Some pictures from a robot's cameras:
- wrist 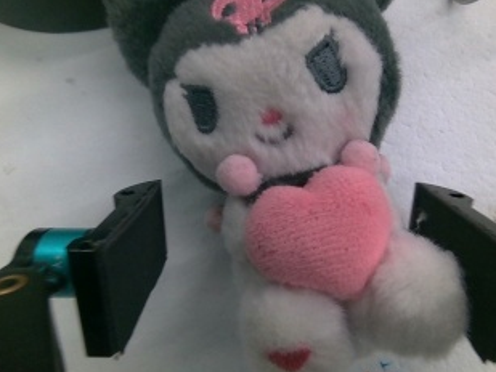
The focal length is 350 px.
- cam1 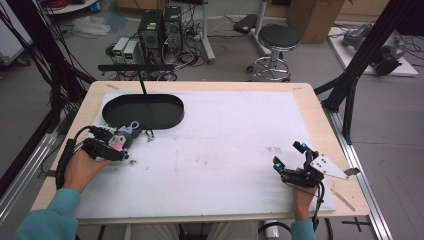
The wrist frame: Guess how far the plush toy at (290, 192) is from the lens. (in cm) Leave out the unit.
7.0
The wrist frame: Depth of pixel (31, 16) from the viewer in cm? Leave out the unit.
13.4
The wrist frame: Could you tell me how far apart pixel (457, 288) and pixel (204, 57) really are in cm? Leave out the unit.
6.7
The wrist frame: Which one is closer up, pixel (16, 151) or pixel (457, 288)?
pixel (457, 288)
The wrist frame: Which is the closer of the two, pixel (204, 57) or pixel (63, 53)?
pixel (204, 57)
